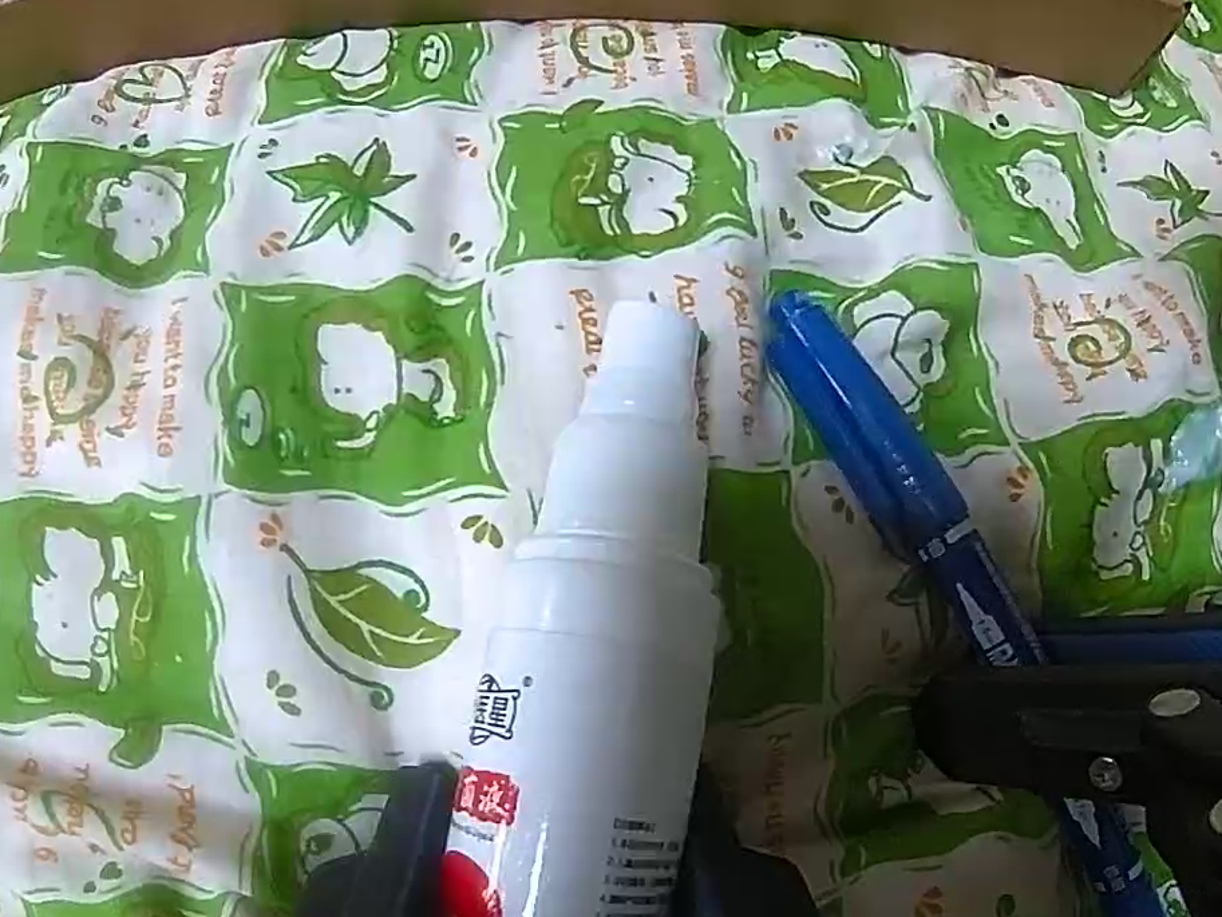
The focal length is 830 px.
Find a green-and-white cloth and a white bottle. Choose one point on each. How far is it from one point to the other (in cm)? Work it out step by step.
Green-and-white cloth: pixel (58, 570), depth ≈ 11.1 cm
White bottle: pixel (600, 678), depth ≈ 9.3 cm
Gap in the image plane ≈ 8.3 cm
Depth gap = 11.1 - 9.3 = 1.8 cm
Distance = sqrt(gap in the image plane^2 + depth gap^2) = sqrt(8.3^2 + 1.8^2) = 8.5 cm
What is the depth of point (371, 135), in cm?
13.4
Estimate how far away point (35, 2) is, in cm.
11.3
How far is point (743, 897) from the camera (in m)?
0.087
